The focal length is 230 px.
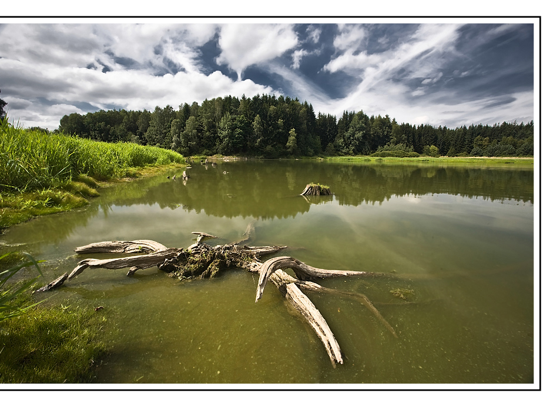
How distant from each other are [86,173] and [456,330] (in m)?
19.1

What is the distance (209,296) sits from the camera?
4.14 m

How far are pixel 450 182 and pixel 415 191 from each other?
7.52m

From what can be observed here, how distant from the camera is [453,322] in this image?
12.4 ft

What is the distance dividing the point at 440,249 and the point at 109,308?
8.06 metres

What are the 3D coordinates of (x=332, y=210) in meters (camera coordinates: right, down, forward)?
(2.84, 0.32, 10.66)

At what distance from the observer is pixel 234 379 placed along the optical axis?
2.63 metres

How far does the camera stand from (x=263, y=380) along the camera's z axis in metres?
2.67

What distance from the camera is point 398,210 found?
1085 centimetres

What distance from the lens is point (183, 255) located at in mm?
4977

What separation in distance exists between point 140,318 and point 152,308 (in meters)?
0.26

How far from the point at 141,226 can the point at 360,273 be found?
22.6ft

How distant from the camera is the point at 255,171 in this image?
3037 centimetres

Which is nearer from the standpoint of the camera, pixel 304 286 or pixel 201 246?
pixel 304 286

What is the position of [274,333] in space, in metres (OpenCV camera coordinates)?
(0.03, 1.91, 3.33)

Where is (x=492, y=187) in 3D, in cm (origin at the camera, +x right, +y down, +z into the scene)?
(1747, -132, 1863)

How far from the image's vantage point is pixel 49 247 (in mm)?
5612

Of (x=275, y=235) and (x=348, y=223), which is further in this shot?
(x=348, y=223)

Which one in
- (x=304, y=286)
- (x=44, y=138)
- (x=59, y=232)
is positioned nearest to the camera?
(x=304, y=286)

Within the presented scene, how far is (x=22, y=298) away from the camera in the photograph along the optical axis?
11.3ft

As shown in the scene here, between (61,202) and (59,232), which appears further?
(61,202)

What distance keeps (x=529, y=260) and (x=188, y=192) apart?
1510 cm

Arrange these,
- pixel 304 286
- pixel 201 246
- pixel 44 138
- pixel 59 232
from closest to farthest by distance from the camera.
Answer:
pixel 304 286 → pixel 201 246 → pixel 59 232 → pixel 44 138
